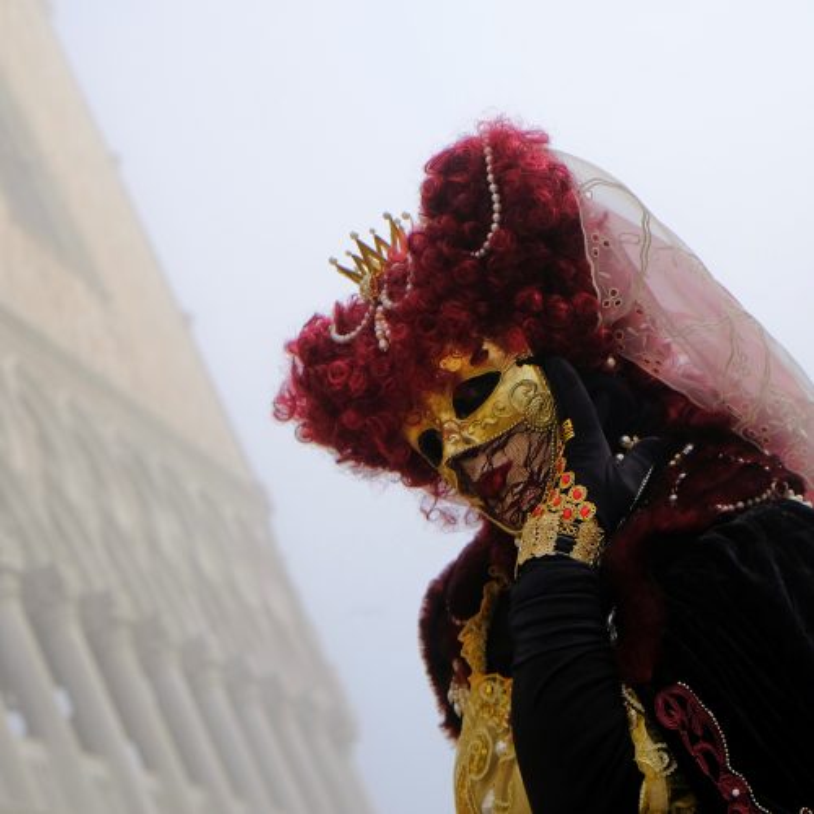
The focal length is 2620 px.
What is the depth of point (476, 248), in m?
2.61
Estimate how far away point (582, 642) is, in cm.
239.8
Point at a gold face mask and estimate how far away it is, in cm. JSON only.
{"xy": [492, 433], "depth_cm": 256.6}
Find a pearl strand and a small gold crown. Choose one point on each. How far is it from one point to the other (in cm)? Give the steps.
Pearl strand: pixel (494, 201), depth ≈ 260.1 cm
Small gold crown: pixel (373, 258), depth ≈ 271.8 cm
Offset across the image ≈ 13.1 cm
Depth offset = 271.8 − 260.1 = 11.7 cm
Total distance = √(offset across the image² + depth offset²) = √(13.1² + 11.7²) = 17.6 cm
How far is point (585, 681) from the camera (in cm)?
238.2
